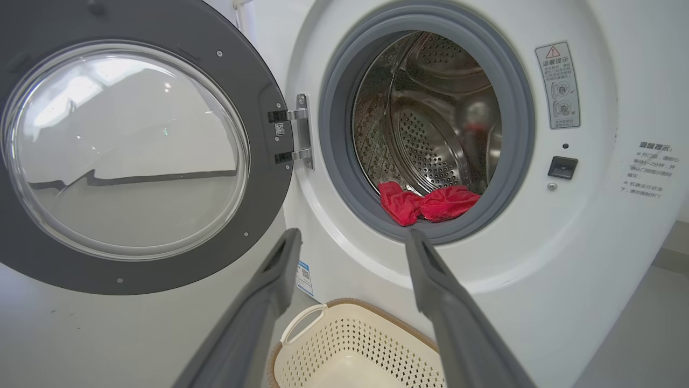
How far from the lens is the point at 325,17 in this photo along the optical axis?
38.0cm

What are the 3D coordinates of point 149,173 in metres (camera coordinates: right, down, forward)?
(-0.272, -0.026, 0.364)

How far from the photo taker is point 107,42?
0.30 m

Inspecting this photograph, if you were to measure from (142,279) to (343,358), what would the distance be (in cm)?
40.0

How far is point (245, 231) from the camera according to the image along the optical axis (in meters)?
0.47

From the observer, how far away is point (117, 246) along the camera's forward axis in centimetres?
36.7

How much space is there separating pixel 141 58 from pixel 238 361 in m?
0.41

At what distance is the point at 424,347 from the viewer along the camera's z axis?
17.02 inches

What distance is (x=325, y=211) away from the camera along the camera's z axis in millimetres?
537

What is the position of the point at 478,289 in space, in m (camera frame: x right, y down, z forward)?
(0.182, 0.130, 0.347)

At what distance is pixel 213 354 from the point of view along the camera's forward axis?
55 mm

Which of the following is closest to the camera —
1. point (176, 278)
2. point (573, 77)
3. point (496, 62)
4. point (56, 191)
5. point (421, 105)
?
point (573, 77)

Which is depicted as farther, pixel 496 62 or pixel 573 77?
pixel 496 62

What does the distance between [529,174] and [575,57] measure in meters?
0.12

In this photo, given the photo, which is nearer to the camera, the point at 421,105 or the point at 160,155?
the point at 160,155

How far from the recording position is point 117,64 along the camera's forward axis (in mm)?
309

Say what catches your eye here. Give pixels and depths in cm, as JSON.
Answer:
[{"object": "warning sticker", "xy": [557, 87], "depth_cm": 23.7}, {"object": "metal hinge", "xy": [301, 132], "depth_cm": 49.0}]

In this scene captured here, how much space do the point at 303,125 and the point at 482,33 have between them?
31.4cm
